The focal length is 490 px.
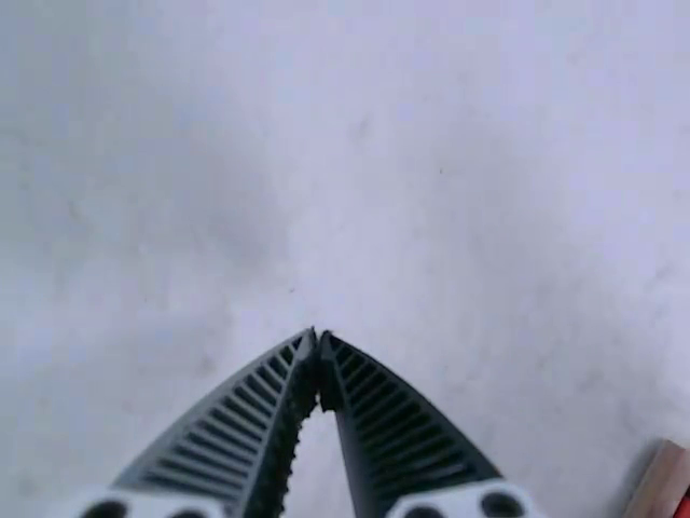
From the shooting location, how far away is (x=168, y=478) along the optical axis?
0.276 ft

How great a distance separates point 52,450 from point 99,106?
3.90 inches

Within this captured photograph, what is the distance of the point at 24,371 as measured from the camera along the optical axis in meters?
0.139

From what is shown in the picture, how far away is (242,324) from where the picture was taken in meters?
0.144

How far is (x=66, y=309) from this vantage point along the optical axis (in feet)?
0.452

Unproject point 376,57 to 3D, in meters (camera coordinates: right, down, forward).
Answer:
(0.012, -0.055, 0.139)

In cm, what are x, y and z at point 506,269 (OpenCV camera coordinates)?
(5.3, 0.5, 15.1)

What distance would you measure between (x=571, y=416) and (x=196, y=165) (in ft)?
0.462

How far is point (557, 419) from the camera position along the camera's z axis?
0.160m

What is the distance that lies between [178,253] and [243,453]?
68 mm

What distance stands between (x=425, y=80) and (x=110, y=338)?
116 millimetres

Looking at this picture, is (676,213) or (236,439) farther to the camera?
(676,213)

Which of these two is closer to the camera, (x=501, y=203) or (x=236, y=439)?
(x=236, y=439)

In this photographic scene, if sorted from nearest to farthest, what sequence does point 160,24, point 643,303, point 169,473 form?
point 169,473 < point 160,24 < point 643,303

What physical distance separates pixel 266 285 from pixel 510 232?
75 millimetres

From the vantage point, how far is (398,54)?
0.140 meters

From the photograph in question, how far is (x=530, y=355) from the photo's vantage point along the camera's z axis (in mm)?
158

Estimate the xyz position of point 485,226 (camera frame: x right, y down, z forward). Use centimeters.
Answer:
(4.6, -0.8, 14.8)

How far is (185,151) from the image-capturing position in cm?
13.6

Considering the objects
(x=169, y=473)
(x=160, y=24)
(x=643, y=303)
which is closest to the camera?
(x=169, y=473)

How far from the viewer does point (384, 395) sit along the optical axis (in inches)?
4.11

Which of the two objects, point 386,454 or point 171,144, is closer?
point 386,454

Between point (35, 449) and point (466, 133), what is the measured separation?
156 mm
